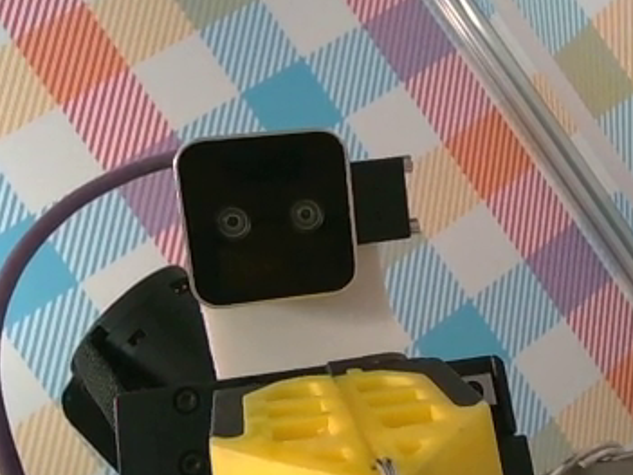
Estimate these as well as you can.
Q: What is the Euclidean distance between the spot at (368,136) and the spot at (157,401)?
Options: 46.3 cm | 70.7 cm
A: 70.7 cm
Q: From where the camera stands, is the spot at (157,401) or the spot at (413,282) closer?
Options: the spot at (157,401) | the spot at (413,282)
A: the spot at (157,401)
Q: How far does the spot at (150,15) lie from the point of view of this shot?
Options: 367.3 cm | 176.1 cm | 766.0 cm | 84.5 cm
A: 84.5 cm
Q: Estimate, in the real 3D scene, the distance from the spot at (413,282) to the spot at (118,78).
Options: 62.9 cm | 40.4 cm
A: 40.4 cm
